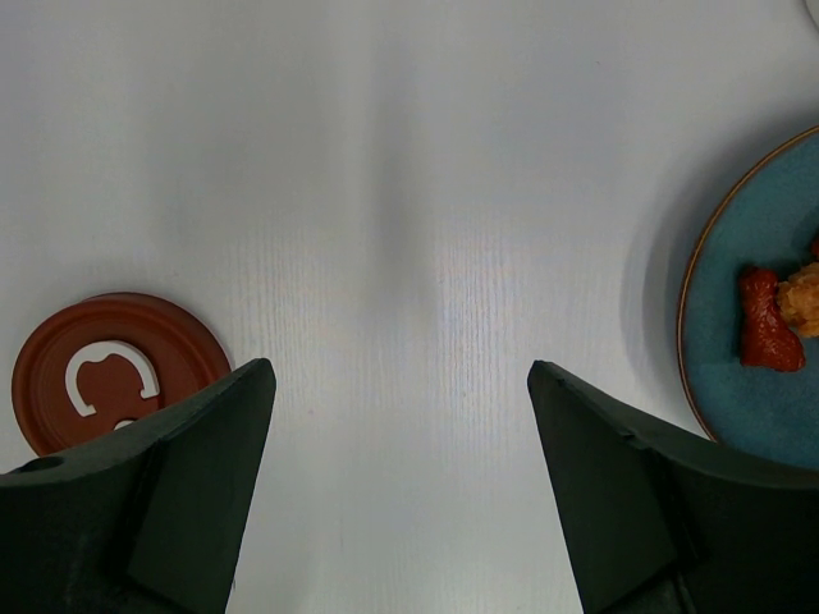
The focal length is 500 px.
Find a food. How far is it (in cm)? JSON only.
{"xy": [772, 346], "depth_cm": 27.2}
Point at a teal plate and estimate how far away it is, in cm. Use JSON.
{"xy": [760, 412], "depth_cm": 29.3}
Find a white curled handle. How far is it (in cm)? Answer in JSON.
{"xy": [95, 352], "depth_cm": 26.7}
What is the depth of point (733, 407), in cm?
28.8
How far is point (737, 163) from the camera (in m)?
0.281
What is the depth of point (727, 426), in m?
0.285
